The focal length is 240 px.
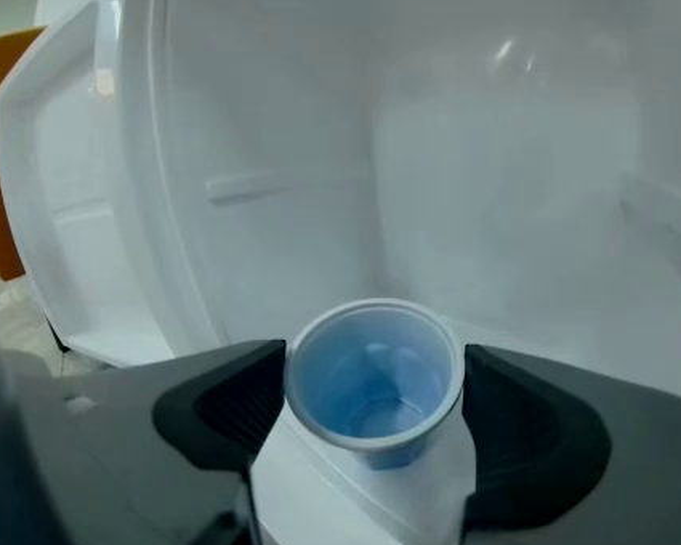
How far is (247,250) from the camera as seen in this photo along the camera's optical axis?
0.487 metres

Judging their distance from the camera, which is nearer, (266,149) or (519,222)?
(519,222)

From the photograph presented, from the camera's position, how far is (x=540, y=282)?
0.381 m

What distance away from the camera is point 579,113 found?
0.217 meters

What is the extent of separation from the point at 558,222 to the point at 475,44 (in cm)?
36.7

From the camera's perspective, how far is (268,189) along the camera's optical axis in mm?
472

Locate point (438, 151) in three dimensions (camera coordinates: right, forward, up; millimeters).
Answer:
(199, 432, 247)

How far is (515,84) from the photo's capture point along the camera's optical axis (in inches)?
10.56

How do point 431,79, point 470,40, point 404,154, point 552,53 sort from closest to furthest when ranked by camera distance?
1. point 552,53
2. point 470,40
3. point 431,79
4. point 404,154

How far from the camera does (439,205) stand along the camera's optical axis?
48.1cm

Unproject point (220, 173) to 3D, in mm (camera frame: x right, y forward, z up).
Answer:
(-234, 422, 178)

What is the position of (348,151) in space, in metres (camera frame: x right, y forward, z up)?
(0.014, 0.522, 0.282)

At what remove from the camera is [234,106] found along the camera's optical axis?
39.3 centimetres

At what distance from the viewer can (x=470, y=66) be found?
30.6 centimetres

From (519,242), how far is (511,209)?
6.8 centimetres

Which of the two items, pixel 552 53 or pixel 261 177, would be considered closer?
pixel 552 53

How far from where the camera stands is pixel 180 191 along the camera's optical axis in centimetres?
39.9

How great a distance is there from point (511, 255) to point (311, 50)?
24.37 inches

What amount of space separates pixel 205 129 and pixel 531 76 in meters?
0.594

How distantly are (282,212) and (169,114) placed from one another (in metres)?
0.292

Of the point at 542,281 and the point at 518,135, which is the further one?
the point at 542,281

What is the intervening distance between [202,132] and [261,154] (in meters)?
0.122

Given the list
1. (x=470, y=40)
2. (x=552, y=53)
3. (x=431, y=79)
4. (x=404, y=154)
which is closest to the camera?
(x=552, y=53)
